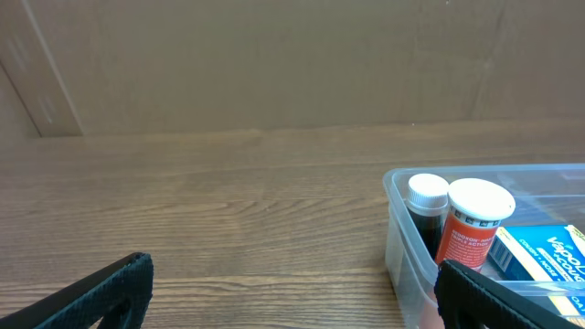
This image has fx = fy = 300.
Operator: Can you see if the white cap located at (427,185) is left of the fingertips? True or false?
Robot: False.
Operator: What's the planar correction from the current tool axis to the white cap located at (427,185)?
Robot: Right by 10.1 cm, down by 4.0 cm.
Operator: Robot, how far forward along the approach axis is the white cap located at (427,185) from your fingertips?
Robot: 12.4 cm.
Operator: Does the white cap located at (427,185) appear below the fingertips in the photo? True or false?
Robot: False.
